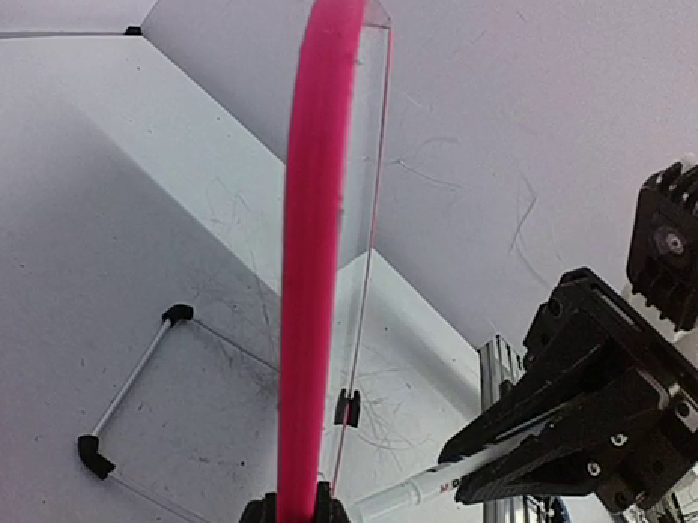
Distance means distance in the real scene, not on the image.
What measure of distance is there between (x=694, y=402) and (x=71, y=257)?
0.366 m

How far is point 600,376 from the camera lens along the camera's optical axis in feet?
0.625

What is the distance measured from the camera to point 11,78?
1.265 feet

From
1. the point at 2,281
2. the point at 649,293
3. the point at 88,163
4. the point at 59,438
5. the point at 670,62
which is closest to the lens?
the point at 649,293

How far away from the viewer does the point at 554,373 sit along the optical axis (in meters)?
0.183

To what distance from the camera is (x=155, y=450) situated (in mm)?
269

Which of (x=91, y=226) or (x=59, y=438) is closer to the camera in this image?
(x=59, y=438)

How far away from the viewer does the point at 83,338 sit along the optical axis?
11.13 inches

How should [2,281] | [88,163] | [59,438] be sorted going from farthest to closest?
[88,163] > [2,281] > [59,438]

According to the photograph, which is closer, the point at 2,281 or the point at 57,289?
the point at 2,281

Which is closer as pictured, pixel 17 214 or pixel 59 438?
pixel 59 438

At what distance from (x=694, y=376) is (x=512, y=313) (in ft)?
1.913

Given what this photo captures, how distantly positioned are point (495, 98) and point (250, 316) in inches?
17.69

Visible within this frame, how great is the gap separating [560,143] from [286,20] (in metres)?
0.417

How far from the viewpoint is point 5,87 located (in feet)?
1.218

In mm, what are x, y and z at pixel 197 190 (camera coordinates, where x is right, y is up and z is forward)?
(-152, 72, 498)

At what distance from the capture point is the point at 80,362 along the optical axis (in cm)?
26.9

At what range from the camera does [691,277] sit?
143 mm

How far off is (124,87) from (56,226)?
0.276m

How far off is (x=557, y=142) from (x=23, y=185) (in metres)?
0.630

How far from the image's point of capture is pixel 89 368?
0.272 m

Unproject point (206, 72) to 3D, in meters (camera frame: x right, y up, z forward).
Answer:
(-0.209, 0.284, 0.710)

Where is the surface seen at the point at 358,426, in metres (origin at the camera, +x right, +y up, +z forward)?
(0.010, -0.141, 0.426)
